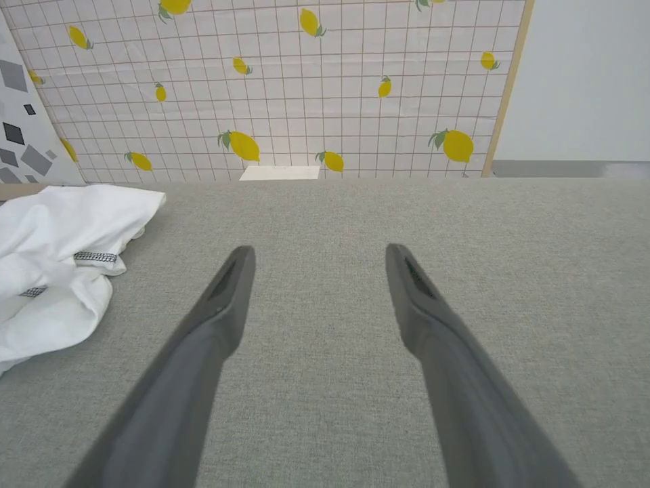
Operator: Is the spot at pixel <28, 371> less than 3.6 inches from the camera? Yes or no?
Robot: no
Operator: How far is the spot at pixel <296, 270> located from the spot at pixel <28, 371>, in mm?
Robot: 218 millimeters
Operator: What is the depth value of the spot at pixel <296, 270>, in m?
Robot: 0.305 meters
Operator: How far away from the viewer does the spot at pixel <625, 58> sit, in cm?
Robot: 87.1 centimeters
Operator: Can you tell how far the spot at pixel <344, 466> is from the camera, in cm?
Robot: 18.8 centimeters
